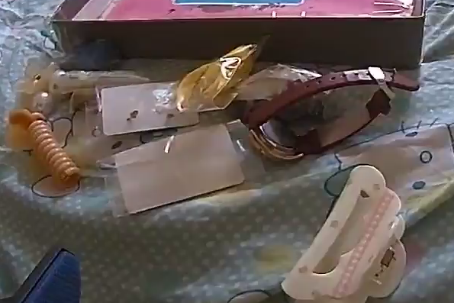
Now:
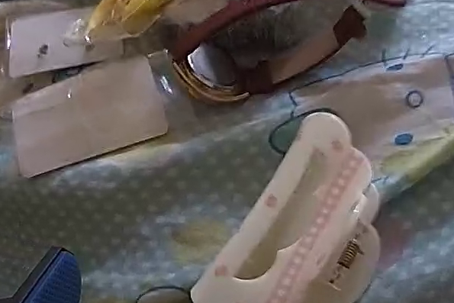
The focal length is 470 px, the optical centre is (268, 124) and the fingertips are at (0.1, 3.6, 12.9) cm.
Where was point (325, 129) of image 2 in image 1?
[368, 176]
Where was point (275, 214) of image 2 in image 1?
[337, 232]
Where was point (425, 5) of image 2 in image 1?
[432, 87]
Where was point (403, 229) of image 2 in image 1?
[420, 246]
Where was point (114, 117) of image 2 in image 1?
[201, 169]
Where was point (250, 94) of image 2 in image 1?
[304, 154]
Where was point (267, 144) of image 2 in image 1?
[323, 189]
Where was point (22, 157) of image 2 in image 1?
[127, 198]
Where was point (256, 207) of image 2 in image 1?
[323, 229]
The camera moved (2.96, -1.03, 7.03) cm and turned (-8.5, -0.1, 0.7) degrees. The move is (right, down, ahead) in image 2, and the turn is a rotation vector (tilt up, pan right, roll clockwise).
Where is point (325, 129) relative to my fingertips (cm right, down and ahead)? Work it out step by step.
Same point in image 1: (368, 176)
Lens distortion: small
Corrected for the turn = (368, 176) rotated by (8.5, 0.1, -0.7) degrees = (369, 105)
Shift in x = 369 - 325 = 44 px
Pixels from centre = 369 - 268 = 101 px
Depth = (focal length * move right - pixels from centre * move ahead) / shift = (470 * 2.96 - 101 * 7.03) / 44 = (1391.2 - 710.03) / 44 = 681.17 / 44 = 15.5 cm
Right of the camera = (x - centre x) * depth / focal length = (325 - 268) * 15.5 / 470 = 1.9 cm
Down from the camera = (y - centre y) * depth / focal length = (129 - 124) * 15.5 / 470 = 0.2 cm
From the fingertips = (right, down, depth) - fingertips = (1.9, 0.2, 15.5) - (0.1, 3.6, 12.9) = (1.8, -3.4, 2.6) cm
Between the fingers? no
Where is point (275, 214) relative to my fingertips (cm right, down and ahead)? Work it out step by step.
Same point in image 1: (337, 232)
Lens distortion: small
Corrected for the turn = (337, 232) rotated by (8.5, 0.1, -0.7) degrees = (337, 160)
Shift in x = 337 - 275 = 62 px
Pixels from centre = 337 - 268 = 69 px
Depth = (focal length * move right - pixels from centre * move ahead) / shift = (470 * 2.96 - 69 * 7.03) / 62 = (1391.2 - 485.07) / 62 = 906.13 / 62 = 14.6 cm
Right of the camera = (x - centre x) * depth / focal length = (275 - 268) * 14.6 / 470 = 0.2 cm
Down from the camera = (y - centre y) * depth / focal length = (214 - 124) * 14.6 / 470 = 2.8 cm
From the fingertips = (right, down, depth) - fingertips = (0.2, 2.8, 14.6) - (0.1, 3.6, 12.9) = (0.1, -0.8, 1.7) cm
Between the fingers? no
